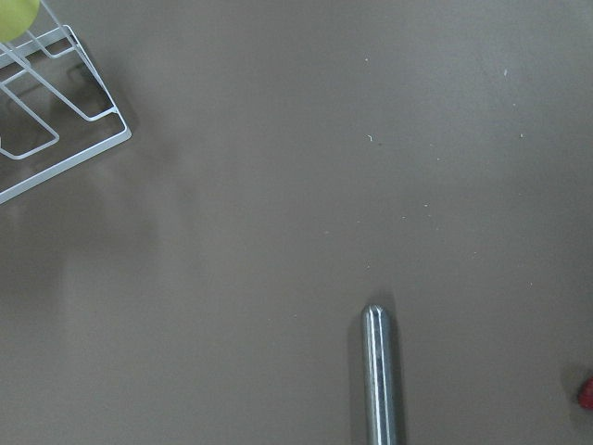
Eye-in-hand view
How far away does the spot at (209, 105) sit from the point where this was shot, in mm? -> 415 millimetres.
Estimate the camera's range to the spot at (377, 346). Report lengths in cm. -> 36.2 centimetres.
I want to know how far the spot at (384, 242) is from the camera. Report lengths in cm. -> 39.6 centimetres.
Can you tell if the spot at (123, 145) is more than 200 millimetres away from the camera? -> Yes.
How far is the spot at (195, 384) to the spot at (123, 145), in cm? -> 22.5 centimetres.
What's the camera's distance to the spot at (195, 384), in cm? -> 35.8 centimetres.
